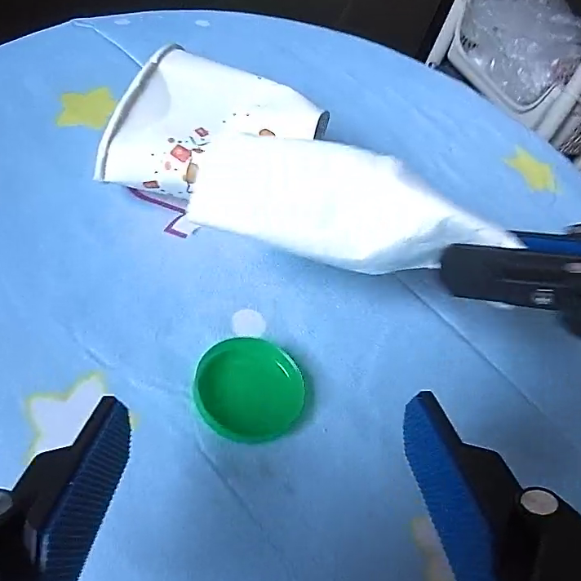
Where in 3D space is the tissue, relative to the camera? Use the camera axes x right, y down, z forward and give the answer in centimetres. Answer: (1.7, -2.4, 15.8)
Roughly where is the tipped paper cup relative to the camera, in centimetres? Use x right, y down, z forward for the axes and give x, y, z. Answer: (-3.0, -6.2, 19.0)
